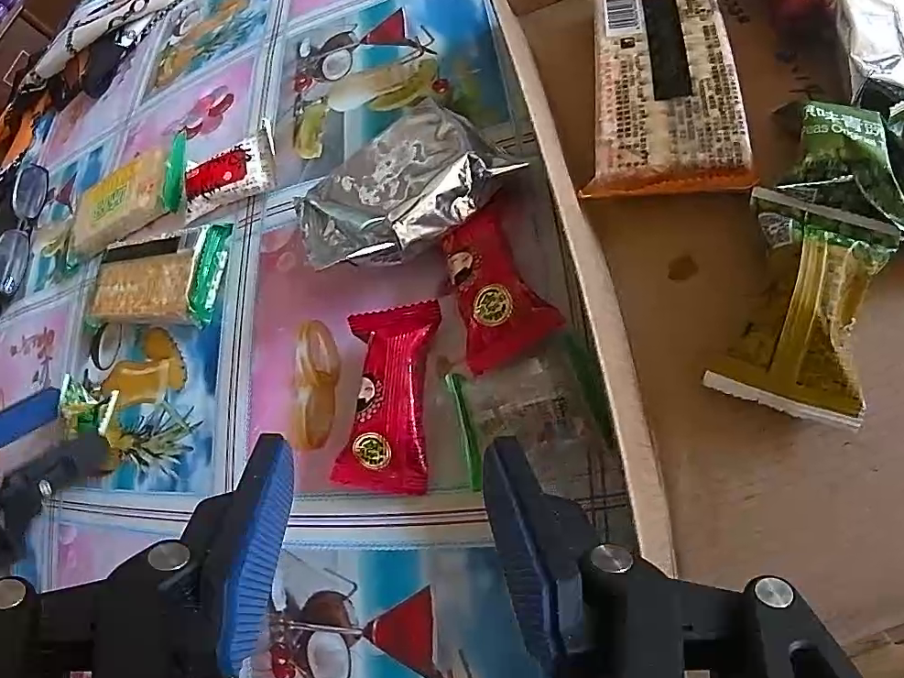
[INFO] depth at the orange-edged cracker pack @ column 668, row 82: 17.4 cm
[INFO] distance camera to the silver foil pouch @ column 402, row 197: 20.9 cm
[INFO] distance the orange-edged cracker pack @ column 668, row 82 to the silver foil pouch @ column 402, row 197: 11.0 cm
